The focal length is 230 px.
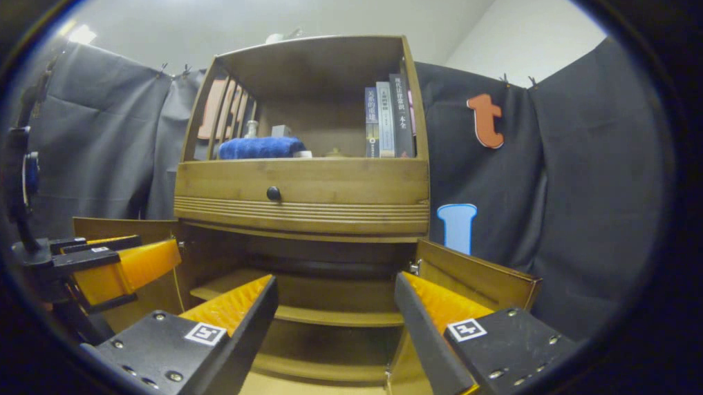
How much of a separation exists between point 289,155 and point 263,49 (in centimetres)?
39.2

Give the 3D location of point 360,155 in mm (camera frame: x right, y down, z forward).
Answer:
(29, -148, 673)

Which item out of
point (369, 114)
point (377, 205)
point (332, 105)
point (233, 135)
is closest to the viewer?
point (377, 205)

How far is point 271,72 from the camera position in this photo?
551 millimetres

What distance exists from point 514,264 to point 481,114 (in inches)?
28.03

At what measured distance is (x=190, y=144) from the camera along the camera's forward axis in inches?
14.85

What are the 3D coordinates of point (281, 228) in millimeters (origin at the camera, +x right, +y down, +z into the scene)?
(-113, 59, 345)

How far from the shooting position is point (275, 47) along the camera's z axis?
438 mm

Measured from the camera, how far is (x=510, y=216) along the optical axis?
2.312 ft

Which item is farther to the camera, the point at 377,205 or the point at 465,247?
the point at 465,247

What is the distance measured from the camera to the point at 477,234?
0.72 m

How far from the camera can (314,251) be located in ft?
2.14

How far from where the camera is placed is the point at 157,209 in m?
0.54

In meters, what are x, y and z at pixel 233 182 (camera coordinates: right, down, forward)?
(-0.206, -0.028, 0.350)

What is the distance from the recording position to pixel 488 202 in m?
0.72

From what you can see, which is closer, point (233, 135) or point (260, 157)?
point (260, 157)

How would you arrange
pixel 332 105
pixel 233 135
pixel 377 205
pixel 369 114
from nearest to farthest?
pixel 377 205 < pixel 369 114 < pixel 233 135 < pixel 332 105

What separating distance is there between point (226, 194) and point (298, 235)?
0.509 ft

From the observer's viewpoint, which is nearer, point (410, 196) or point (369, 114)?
point (410, 196)

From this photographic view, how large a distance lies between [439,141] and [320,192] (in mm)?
609

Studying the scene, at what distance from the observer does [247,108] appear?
0.66 metres

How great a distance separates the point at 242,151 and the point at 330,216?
0.21 meters

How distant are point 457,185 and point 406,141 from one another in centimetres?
40.0
